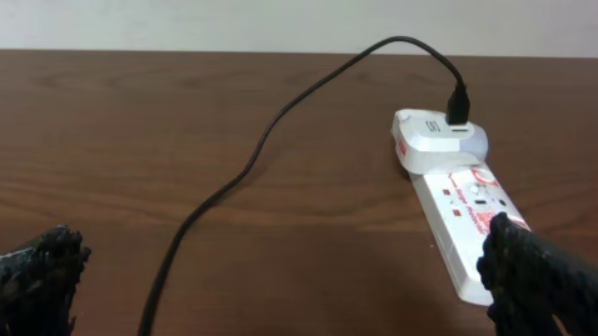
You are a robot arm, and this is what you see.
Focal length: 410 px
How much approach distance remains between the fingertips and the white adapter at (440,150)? 214 mm
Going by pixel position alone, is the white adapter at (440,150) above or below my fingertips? Above
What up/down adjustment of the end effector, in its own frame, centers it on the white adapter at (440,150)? Down 92 mm
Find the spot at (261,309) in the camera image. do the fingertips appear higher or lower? Higher
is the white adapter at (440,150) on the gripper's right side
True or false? True
